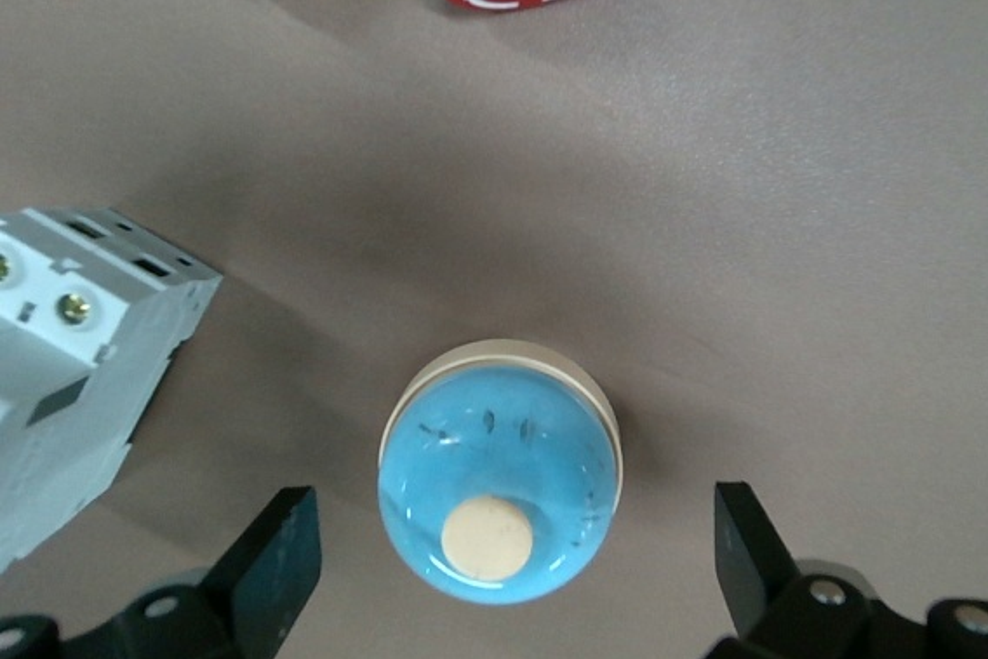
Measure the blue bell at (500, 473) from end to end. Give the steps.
Real span ≈ 6.3 cm
Edge pixels: (500, 339), (500, 604)
Span in the image = 604 − 339 = 265 px
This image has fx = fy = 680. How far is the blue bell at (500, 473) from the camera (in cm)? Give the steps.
Distance from the camera = focal length × real span / span in the image = 680 × 6.3 / 265 = 16.2 cm
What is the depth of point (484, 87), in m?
0.17
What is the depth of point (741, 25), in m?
0.17
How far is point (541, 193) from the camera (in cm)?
17.5
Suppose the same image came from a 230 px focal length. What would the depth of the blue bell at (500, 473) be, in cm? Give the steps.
Distance from the camera = focal length × real span / span in the image = 230 × 6.3 / 265 = 5.5 cm
